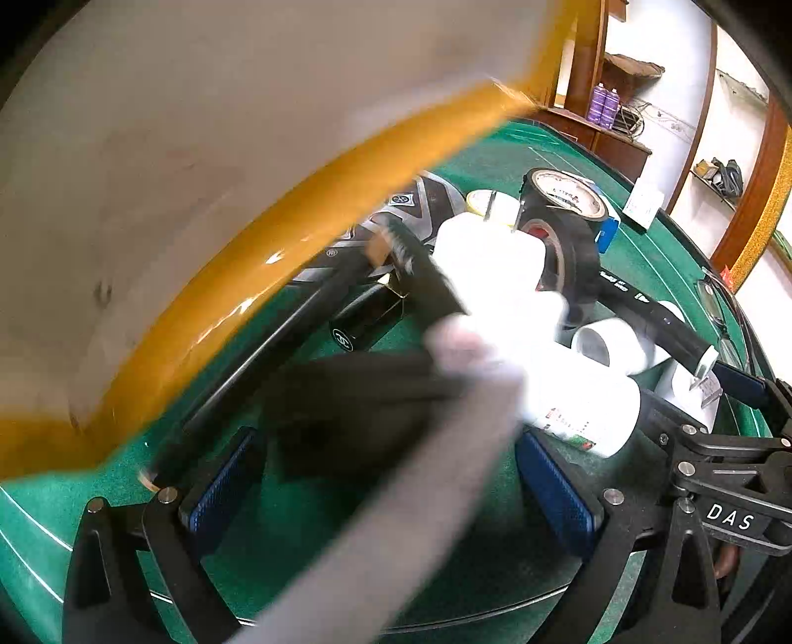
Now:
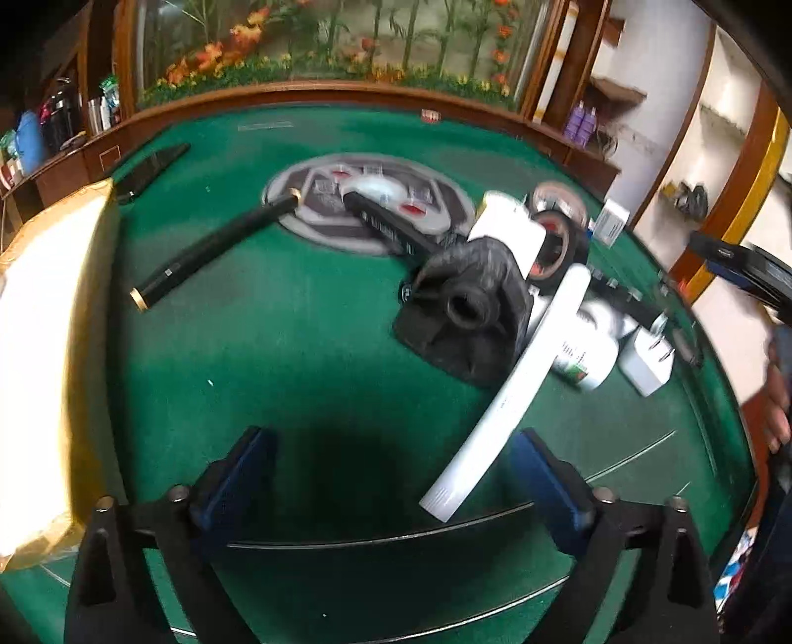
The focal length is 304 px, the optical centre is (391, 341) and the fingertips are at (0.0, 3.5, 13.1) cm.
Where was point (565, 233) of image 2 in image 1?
[557, 244]
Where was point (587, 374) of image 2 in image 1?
[595, 444]
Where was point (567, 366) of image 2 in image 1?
[565, 436]
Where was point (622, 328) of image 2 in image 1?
[654, 356]
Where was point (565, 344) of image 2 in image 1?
[555, 412]
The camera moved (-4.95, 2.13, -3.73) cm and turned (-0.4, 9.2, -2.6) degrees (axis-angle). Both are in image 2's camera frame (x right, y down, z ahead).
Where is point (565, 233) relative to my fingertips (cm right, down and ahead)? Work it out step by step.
Same point in image 1: (557, 244)
Lens distortion: too large to triangulate
Estimated depth ≈ 16.3 cm
Right of the camera ≈ 11.1 cm
Down from the camera ≈ -6.9 cm
From the fingertips = (right, down, depth) - fingertips = (11.1, -6.9, 16.3) - (0.0, 3.5, 13.1) = (11.1, -10.4, 3.2) cm
If I closed now, would that point be between the fingertips? no
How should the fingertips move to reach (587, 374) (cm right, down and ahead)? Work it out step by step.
Same point in image 1: (595, 444)
Lens distortion: too large to triangulate
Estimated depth ≈ 13.7 cm
Right of the camera ≈ 10.4 cm
Down from the camera ≈ 1.7 cm
From the fingertips = (right, down, depth) - fingertips = (10.4, 1.7, 13.7) - (0.0, 3.5, 13.1) = (10.4, -1.8, 0.6) cm
If I closed now, would that point be between the fingertips? no
